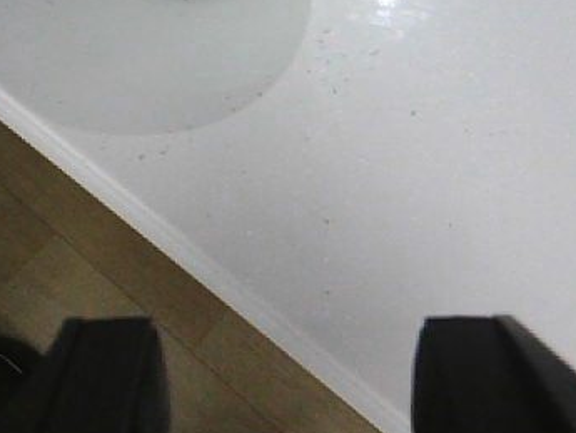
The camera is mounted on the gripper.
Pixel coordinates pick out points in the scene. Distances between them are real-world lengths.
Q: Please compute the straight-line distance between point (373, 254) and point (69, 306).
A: 36.9 inches
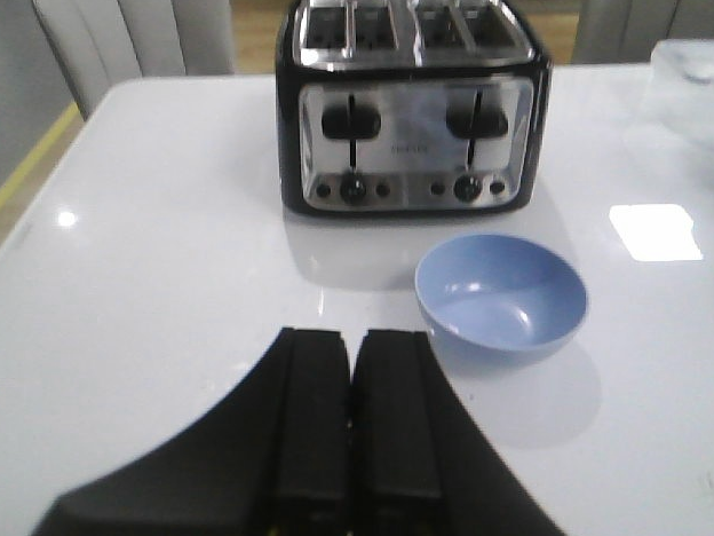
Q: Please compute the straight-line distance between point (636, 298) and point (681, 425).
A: 5.1 inches
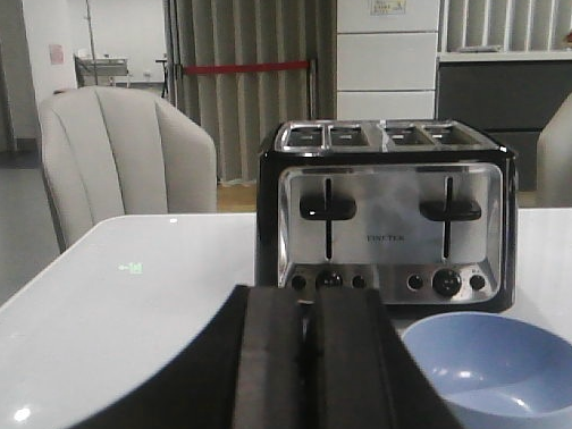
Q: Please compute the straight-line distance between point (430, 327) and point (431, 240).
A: 4.4 inches
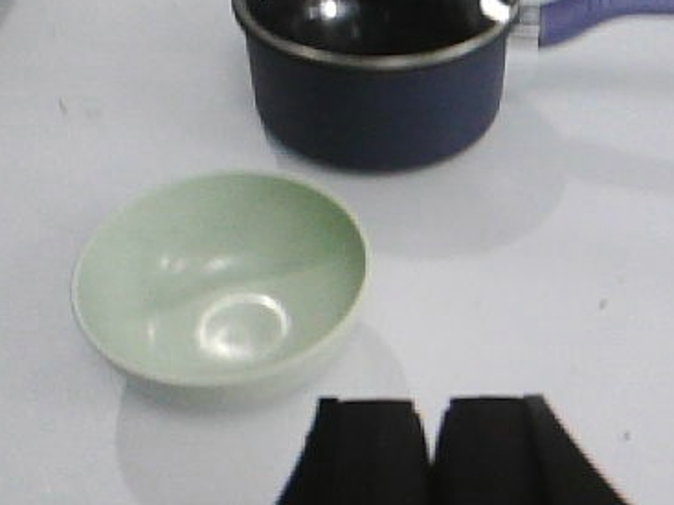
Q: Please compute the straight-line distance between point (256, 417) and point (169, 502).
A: 2.1 inches
